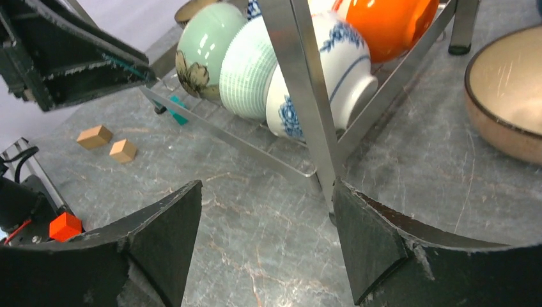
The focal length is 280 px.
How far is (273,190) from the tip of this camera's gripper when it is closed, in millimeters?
161

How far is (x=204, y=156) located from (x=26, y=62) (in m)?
0.221

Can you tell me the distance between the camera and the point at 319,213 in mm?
273

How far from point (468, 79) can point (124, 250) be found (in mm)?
272

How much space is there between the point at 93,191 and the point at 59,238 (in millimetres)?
81

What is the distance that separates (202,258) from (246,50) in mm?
212

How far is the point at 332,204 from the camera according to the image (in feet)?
0.803

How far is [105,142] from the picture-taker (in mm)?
493

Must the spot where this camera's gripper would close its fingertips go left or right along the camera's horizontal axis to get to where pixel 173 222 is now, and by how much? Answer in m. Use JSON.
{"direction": "left", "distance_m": 0.035}

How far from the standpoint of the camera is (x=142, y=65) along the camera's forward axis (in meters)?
0.232

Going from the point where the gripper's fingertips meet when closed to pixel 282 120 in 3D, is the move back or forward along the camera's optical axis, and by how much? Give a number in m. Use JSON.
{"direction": "forward", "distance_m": 0.077}

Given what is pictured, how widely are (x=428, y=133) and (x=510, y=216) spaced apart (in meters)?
0.101

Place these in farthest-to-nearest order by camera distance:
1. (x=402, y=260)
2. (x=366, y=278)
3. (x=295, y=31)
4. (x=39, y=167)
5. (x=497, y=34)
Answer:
1. (x=39, y=167)
2. (x=497, y=34)
3. (x=295, y=31)
4. (x=366, y=278)
5. (x=402, y=260)

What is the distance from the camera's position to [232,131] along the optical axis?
15.50 inches

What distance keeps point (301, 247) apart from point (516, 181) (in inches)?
7.47

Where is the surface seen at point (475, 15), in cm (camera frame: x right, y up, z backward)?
(22.7, 15.3, -30.1)

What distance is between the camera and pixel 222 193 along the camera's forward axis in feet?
1.089

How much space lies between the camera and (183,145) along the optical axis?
41.3cm

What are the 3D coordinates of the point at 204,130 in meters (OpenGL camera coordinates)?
(-0.099, 0.037, -0.418)

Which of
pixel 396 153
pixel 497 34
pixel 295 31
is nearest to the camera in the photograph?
pixel 295 31

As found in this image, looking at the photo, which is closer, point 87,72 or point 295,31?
point 295,31

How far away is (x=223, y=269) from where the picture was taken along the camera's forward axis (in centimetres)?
27.2

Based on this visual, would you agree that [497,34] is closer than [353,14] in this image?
No

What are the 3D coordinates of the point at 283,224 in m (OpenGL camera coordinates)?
(0.014, -0.071, -0.279)

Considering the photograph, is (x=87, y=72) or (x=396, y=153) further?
(x=396, y=153)

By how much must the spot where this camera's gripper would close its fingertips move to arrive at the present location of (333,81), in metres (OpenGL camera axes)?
(0.049, 0.070, -0.053)

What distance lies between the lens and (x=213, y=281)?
0.883ft
